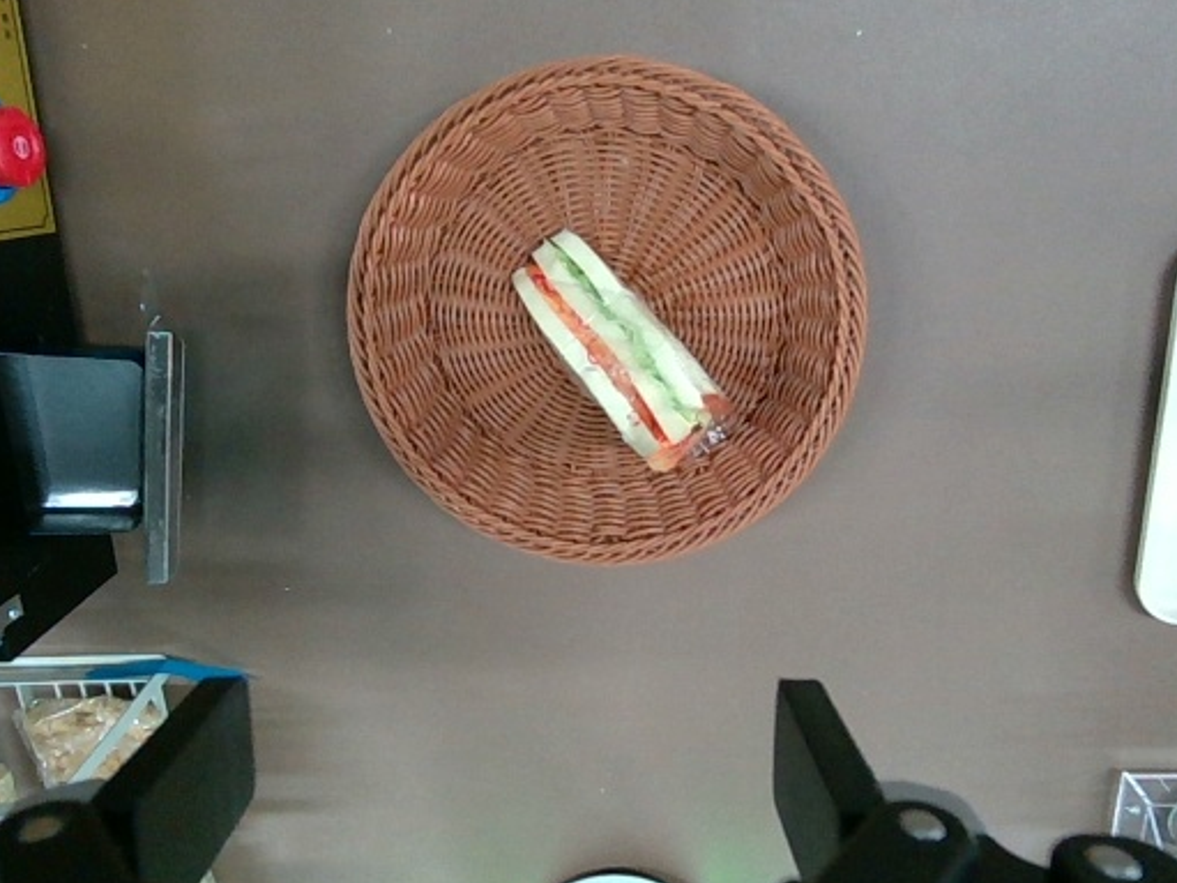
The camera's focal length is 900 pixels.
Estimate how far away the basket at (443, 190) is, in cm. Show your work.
Actual size ≈ 29.2 cm
Opposite edges: (346, 311), (867, 311)
Size in pixels = 867 - 346 = 521 px
Depth = focal length * actual size / size in pixels = 900 * 29.2 / 521 = 50.4 cm
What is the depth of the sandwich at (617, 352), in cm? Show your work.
Actual size ≈ 5.3 cm
Opposite edges: (581, 381), (659, 320)
Size in pixels = sqrt((659 - 581)^2 + (381 - 320)^2) = 99 px
Depth = focal length * actual size / size in pixels = 900 * 5.3 / 99 = 48.2 cm
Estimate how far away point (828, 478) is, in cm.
58.7
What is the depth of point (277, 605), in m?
0.64
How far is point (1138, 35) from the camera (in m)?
0.49
